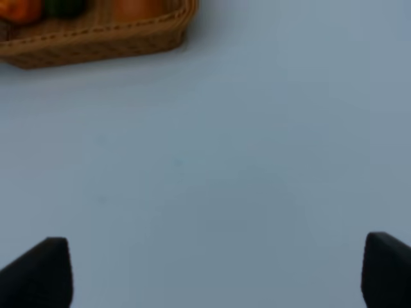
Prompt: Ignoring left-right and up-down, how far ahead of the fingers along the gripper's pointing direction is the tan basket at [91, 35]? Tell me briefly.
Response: Around 0.359 m forward.

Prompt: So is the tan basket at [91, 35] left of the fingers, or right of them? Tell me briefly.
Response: Confirmed: left.

